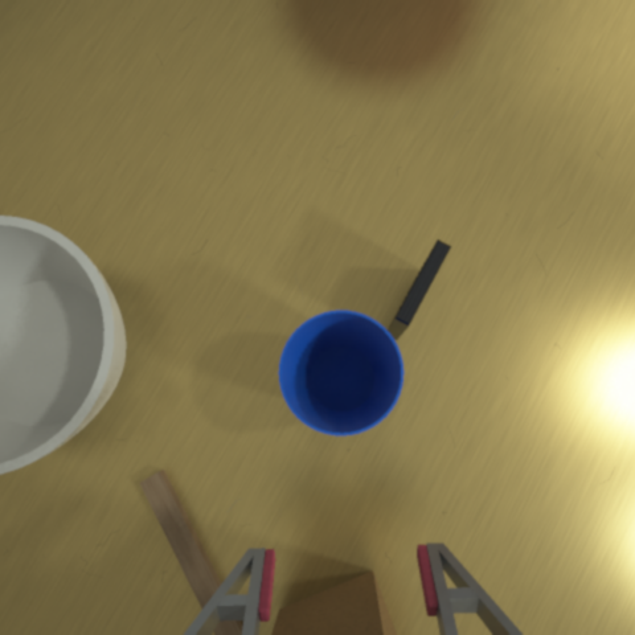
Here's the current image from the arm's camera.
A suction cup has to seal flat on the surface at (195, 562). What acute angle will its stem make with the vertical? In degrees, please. 1°
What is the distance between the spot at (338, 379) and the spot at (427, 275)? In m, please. 0.073 metres
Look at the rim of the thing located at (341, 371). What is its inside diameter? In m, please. 0.044 metres
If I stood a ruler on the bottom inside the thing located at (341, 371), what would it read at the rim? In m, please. 0.062 metres
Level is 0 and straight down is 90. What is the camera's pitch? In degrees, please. 81°
